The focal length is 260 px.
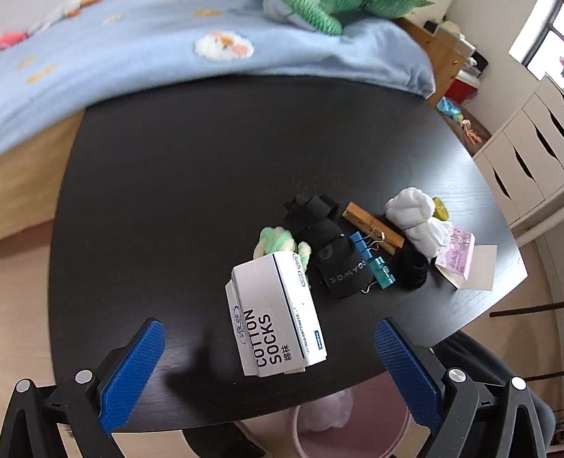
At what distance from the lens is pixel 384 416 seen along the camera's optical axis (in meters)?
0.347

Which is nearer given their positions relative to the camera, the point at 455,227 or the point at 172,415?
the point at 172,415

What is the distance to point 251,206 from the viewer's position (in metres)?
0.217

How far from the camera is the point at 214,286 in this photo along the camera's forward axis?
17.9 centimetres

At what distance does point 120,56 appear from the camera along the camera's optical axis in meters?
0.249

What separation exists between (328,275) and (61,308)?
21.7 centimetres

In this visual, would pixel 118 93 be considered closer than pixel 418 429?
Yes

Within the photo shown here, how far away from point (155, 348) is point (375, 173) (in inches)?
10.26

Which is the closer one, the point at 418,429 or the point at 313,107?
the point at 313,107

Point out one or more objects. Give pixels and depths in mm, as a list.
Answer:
- black table [192,186]: 216 mm

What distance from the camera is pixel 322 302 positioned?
188 millimetres

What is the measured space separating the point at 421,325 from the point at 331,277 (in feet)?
0.351

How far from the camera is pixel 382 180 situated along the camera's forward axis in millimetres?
263

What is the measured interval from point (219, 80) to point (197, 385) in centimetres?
35.3

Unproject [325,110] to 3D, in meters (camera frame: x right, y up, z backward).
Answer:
(0.057, 0.155, -0.305)

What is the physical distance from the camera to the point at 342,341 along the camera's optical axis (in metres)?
0.176

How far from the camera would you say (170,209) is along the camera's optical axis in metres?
0.202

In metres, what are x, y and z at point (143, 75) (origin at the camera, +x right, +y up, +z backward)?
(-0.180, 0.211, -0.261)
